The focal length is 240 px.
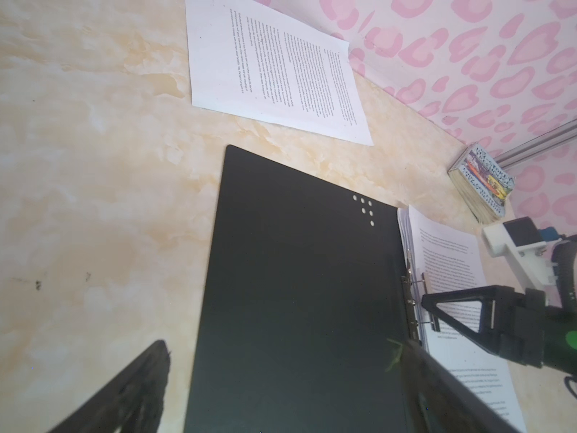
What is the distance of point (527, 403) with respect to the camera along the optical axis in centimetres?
39.9

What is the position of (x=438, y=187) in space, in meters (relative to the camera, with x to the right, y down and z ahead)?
(0.295, -0.053, 0.484)

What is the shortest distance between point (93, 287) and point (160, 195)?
0.08m

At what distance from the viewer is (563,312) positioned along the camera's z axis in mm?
239

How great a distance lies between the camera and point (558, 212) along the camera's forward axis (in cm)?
62.6

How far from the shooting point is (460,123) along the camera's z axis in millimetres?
626

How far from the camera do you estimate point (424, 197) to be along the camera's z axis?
446 mm

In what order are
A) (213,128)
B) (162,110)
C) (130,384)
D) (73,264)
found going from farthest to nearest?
1. (213,128)
2. (162,110)
3. (73,264)
4. (130,384)

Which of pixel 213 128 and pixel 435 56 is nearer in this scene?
pixel 213 128

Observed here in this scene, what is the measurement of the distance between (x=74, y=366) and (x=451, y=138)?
2.474 feet

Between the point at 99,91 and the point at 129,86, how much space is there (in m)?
0.03

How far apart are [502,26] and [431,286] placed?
0.45 metres

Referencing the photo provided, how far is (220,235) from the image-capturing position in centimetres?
23.0

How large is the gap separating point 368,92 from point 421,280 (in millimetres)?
335

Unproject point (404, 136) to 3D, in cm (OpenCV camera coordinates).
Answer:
(22.9, -14.8, 48.5)

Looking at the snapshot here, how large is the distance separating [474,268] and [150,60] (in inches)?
22.92

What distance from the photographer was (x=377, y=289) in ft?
1.01

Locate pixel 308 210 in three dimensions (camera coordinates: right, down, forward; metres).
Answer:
(0.023, -0.006, 0.294)

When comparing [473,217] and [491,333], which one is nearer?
[491,333]

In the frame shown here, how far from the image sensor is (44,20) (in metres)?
0.21

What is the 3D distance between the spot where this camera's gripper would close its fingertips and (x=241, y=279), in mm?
139

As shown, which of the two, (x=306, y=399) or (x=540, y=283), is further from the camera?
(x=540, y=283)

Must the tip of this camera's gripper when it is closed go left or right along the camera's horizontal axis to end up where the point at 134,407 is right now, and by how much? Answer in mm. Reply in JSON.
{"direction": "left", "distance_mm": 44}

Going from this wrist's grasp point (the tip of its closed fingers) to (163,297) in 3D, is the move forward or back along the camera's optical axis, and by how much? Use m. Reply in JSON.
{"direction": "forward", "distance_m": 0.098}

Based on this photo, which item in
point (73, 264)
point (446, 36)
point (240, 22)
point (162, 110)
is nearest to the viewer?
point (73, 264)

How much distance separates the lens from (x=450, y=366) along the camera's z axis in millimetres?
335

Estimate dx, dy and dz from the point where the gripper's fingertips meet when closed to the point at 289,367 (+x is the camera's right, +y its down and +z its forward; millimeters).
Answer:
(3, 80, 130)
